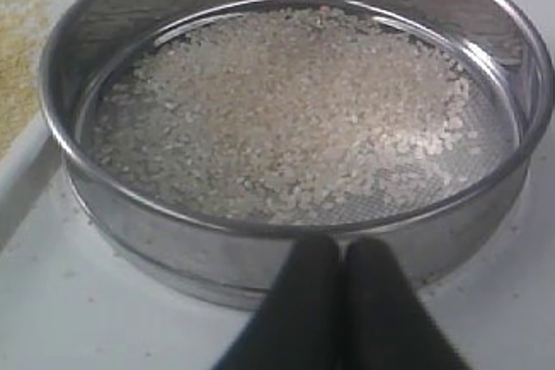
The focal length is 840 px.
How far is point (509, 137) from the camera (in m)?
0.369
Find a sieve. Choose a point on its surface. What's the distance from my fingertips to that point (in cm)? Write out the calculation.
Where the fingertips would meet: at (352, 310), depth ≈ 12.0 cm
Sieve: at (492, 58), depth ≈ 39.6 cm
Ahead = object depth - fingertip depth = 39.6 - 12.0 = 27.6 cm
Right of the fingertips ≈ 7.0 cm
Down from the fingertips ≈ -4.1 cm
Straight-line distance = √(ahead² + right² + down²) = √(27.6² + 7.0² + (-4.1)²) = 28.8 cm
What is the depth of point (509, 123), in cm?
37.3
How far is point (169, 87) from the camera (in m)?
0.395
